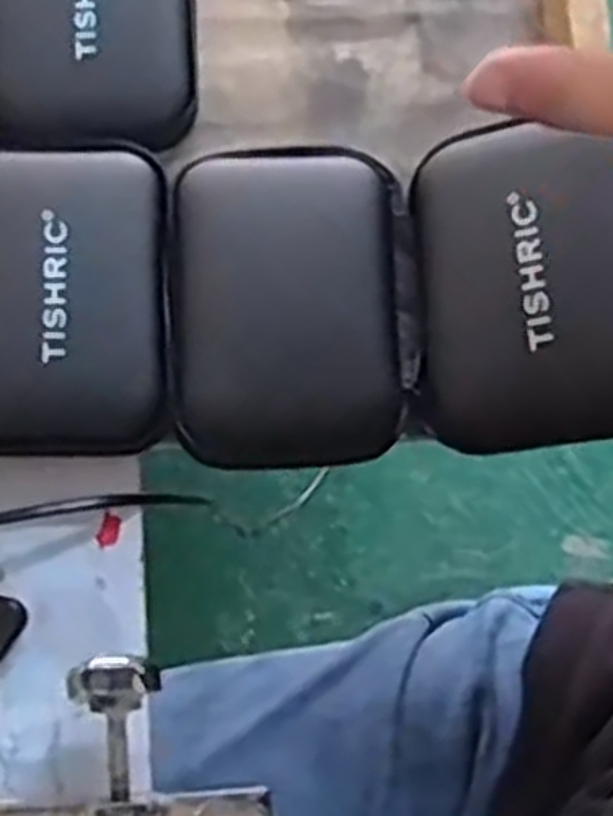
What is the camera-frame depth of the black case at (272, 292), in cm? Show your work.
Edges: (286, 154), (286, 468)
Physical size across the line of sight ≈ 13.2 cm
Size in the image = 468 − 154 = 314 px
Focal length ≈ 1090 px
Depth = focal length × physical size / size in the image = 1090 × 13.2 / 314 = 45.8 cm
